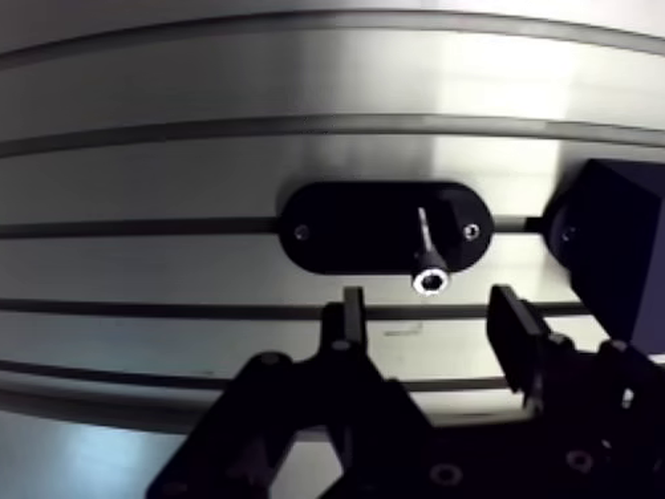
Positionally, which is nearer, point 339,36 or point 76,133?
point 339,36

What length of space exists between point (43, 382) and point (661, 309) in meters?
0.37

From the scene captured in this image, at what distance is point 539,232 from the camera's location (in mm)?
253

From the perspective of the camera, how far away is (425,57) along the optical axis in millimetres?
221

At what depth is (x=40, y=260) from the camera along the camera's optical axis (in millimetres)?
268

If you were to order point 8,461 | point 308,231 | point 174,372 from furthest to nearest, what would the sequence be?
point 8,461, point 174,372, point 308,231

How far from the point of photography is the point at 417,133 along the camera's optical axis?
236mm

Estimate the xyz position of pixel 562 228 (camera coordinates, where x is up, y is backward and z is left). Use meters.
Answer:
(0.011, -0.238, -0.115)

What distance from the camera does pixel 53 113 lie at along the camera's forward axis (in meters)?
0.23

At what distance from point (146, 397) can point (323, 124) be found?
0.20 meters

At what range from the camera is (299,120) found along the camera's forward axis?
0.24 metres

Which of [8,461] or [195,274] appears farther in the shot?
[8,461]

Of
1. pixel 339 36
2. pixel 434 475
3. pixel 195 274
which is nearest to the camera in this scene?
pixel 434 475

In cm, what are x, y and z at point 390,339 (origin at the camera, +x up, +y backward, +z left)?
(-4.9, -27.7, -3.2)

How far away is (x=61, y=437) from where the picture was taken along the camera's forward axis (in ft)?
0.99

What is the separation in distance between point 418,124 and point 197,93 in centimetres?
10.8

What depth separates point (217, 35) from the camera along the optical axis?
0.724 ft

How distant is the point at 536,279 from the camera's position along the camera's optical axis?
0.853 ft

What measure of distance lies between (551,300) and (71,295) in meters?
0.28

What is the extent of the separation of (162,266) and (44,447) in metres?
0.19

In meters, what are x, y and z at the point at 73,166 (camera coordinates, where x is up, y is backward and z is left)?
(0.045, -0.246, 0.139)

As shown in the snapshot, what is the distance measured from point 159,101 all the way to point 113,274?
101mm
